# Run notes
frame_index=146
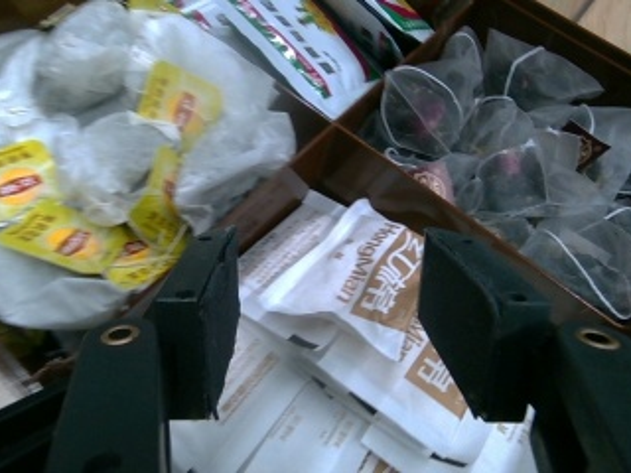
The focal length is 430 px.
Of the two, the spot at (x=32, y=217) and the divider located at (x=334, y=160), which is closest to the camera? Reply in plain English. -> In the comparison between the spot at (x=32, y=217) and the divider located at (x=334, y=160), the closer to the camera is the spot at (x=32, y=217).
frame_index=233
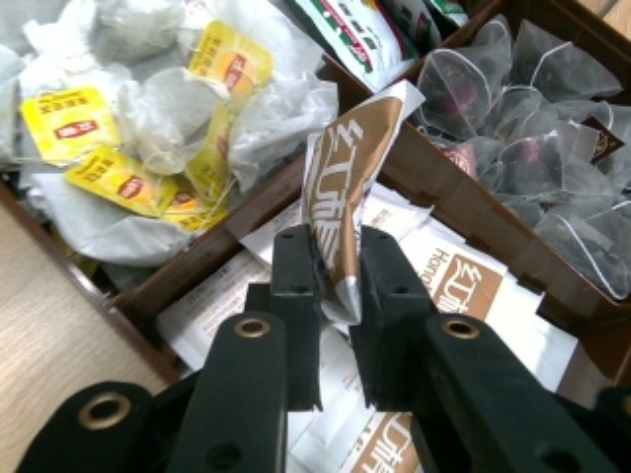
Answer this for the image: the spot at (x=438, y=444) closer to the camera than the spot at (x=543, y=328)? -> yes
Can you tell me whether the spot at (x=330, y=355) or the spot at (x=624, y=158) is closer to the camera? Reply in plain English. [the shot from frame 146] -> Between the spot at (x=330, y=355) and the spot at (x=624, y=158), the one more in the foreground is the spot at (x=330, y=355).
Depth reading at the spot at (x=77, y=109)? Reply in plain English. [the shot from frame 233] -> Relative to the camera, the spot at (x=77, y=109) sits at a depth of 15.3 cm.
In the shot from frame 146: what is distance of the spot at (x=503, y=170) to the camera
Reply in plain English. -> The spot at (x=503, y=170) is at a depth of 17.4 cm.
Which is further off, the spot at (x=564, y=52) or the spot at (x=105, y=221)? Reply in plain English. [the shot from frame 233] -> From the camera's viewpoint, the farther of the spot at (x=564, y=52) and the spot at (x=105, y=221) is the spot at (x=564, y=52).
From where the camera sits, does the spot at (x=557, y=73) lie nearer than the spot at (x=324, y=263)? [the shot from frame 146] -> no
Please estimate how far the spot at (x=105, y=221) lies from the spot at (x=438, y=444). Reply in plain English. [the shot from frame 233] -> A straight line from the spot at (x=105, y=221) to the spot at (x=438, y=444) would be 10.8 cm long.
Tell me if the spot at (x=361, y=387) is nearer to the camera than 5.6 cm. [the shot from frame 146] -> no
